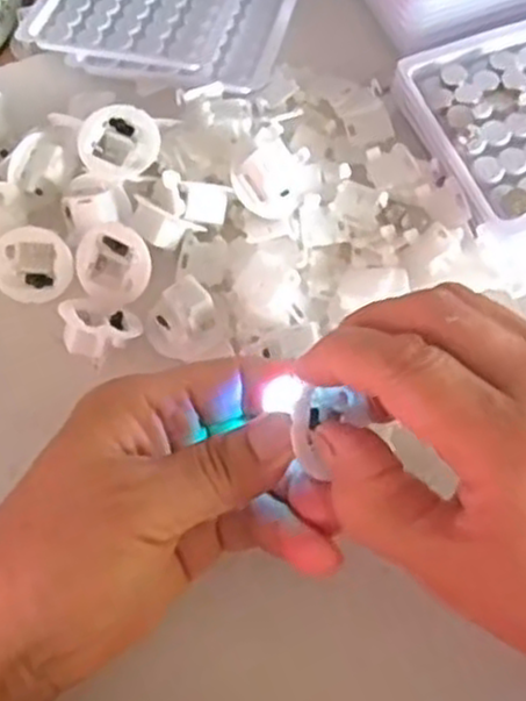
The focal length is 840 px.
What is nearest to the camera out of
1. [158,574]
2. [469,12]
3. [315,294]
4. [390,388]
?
[390,388]

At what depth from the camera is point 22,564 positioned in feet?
0.749

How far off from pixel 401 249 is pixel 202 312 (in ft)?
0.276

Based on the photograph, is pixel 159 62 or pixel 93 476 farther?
pixel 159 62

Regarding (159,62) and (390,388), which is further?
(159,62)

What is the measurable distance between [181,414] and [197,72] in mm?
184

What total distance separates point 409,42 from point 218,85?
9.1cm

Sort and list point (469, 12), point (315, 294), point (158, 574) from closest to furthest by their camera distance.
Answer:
point (158, 574) < point (315, 294) < point (469, 12)

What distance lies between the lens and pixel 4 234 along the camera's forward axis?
33.2cm

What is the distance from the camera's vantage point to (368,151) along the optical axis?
35.8cm

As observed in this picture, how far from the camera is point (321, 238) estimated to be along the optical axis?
34.0 cm

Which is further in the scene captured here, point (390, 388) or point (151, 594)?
point (151, 594)

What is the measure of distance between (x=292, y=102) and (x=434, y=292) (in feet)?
0.581

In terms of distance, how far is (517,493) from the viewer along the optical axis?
0.205 meters

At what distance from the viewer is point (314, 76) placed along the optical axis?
38.9 centimetres

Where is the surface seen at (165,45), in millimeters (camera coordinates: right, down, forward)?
(-45, -141, 381)

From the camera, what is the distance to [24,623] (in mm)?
232

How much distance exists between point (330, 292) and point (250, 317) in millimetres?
34

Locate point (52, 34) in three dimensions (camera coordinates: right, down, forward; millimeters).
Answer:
(-100, -150, 389)

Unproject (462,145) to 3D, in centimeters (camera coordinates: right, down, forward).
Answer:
(8.2, -8.4, 34.3)

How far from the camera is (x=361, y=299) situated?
0.327 meters

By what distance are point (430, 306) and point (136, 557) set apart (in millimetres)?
108

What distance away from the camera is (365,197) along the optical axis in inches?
13.85
